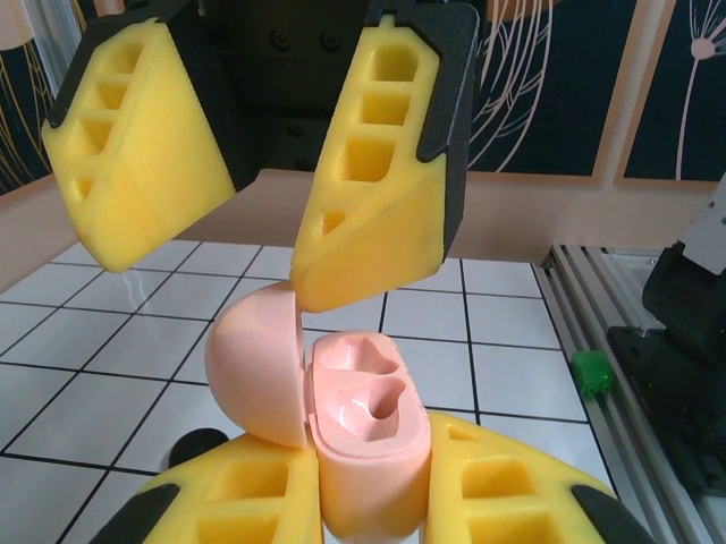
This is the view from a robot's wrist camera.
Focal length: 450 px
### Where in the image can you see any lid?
(255,363)

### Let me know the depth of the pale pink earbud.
not in the image

